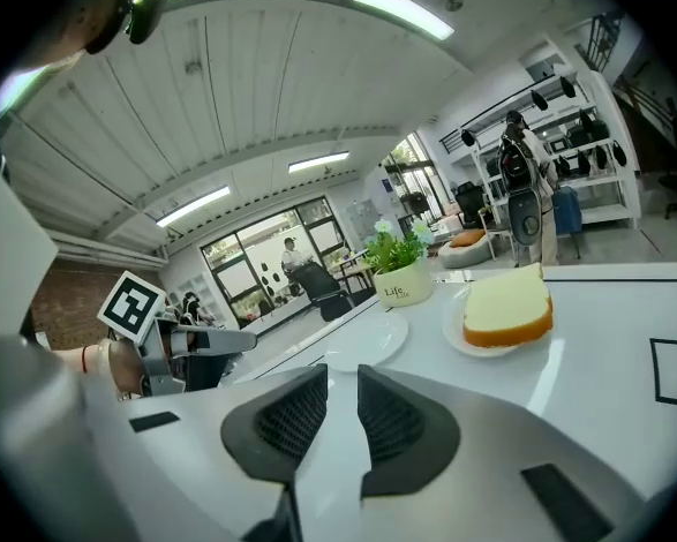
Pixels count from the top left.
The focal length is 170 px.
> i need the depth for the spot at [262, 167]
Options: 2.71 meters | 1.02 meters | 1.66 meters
2.71 meters
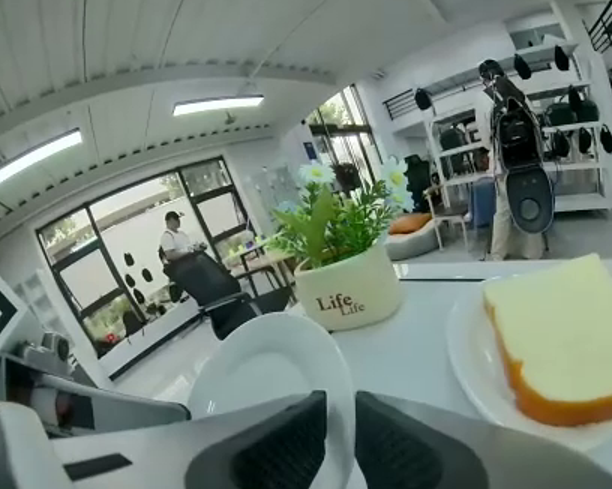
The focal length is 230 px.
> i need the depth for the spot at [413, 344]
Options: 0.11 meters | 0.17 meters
0.17 meters
